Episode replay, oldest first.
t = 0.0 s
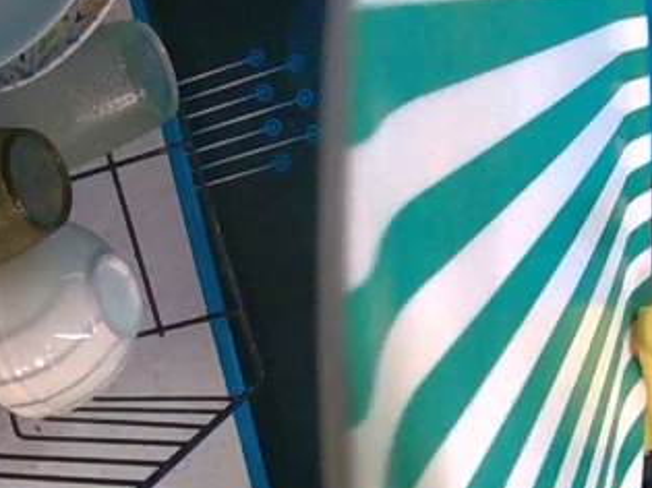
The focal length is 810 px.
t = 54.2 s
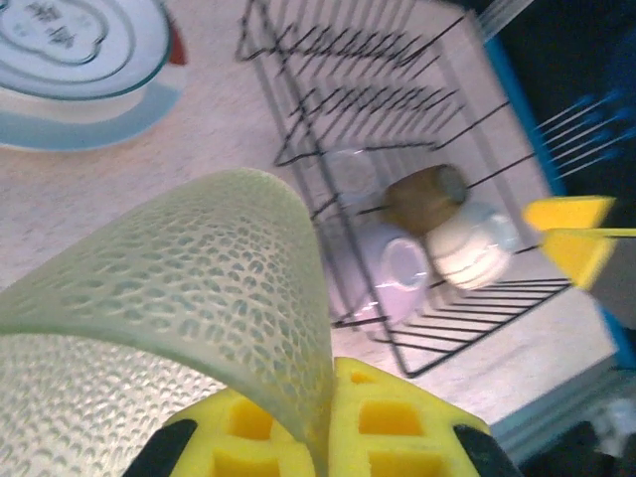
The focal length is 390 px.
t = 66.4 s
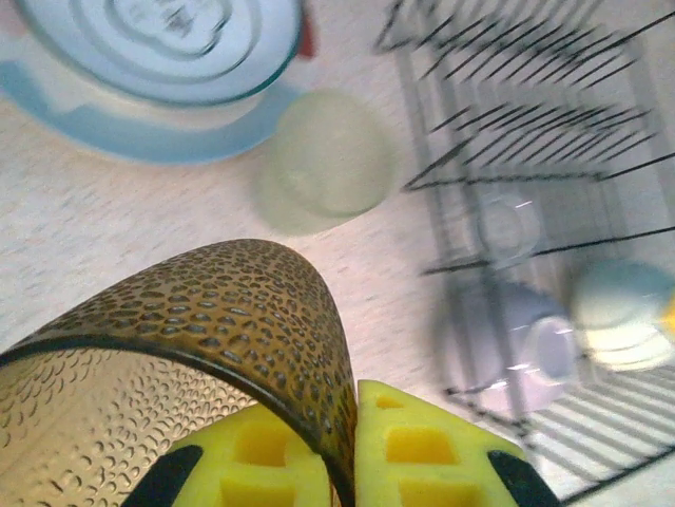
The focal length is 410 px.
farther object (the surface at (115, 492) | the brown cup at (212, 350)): The surface at (115, 492).
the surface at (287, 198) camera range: 25.2 cm.
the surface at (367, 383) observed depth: 8.8 cm.
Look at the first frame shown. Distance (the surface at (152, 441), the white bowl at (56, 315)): 21.4 cm.
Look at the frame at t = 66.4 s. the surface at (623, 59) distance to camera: 55.3 cm.
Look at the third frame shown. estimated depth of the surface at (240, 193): 33.4 cm.
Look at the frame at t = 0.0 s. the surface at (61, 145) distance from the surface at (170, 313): 29.1 cm.
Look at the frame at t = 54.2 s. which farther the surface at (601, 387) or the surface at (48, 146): The surface at (601, 387).
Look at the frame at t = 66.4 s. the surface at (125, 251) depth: 29.7 cm.
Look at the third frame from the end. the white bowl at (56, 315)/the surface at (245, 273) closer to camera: The white bowl at (56, 315).
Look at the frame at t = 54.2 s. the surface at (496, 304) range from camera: 53.5 cm.
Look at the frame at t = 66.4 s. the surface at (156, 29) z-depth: 30.7 cm.
